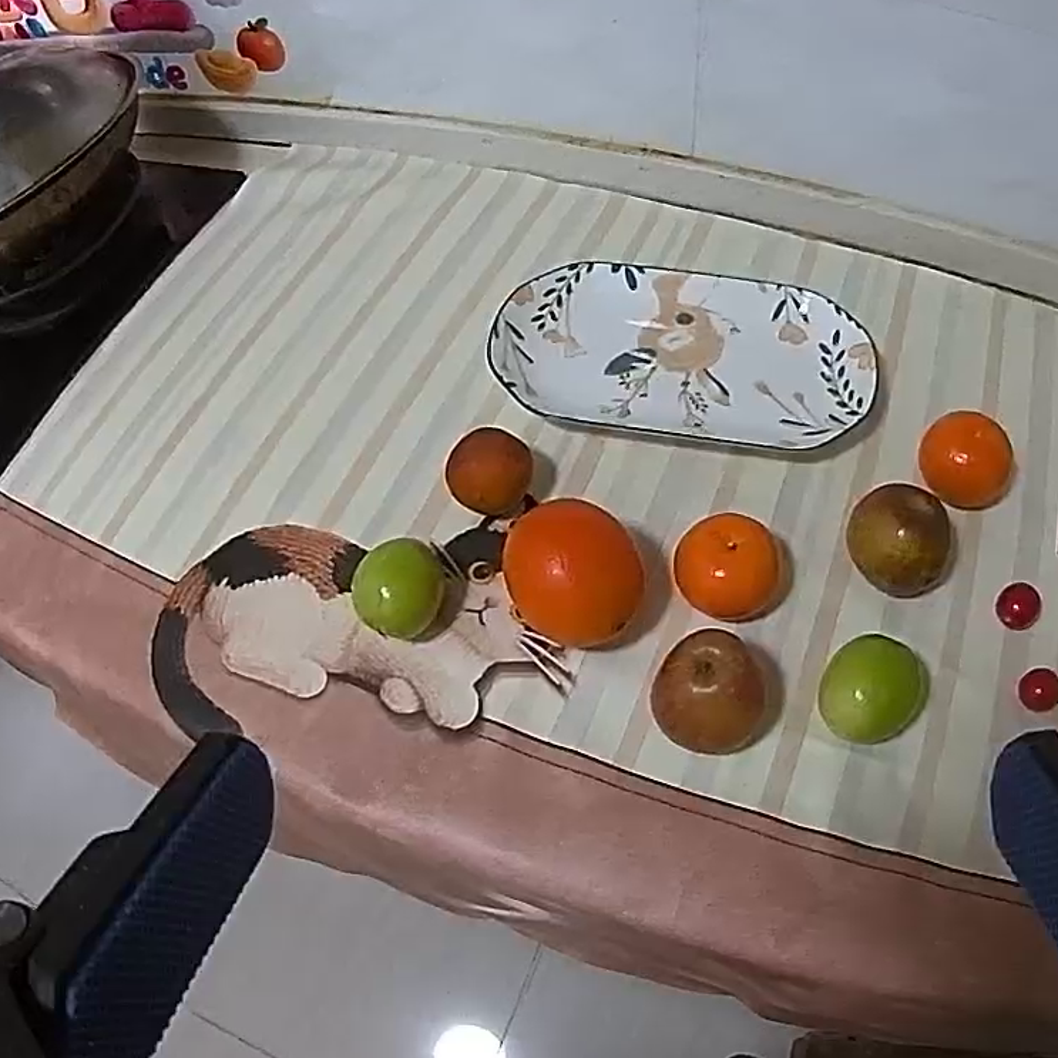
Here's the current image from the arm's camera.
Determine the bigger item in real life: the white flowered plate at (x=635, y=346) or the green apple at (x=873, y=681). the white flowered plate
What horizontal direction, left or right, takes the green apple to the white flowered plate at (x=635, y=346) in this picture? left
Which way, up or down in the image, would the white flowered plate at (x=635, y=346) have to slide to end up at the green apple? down
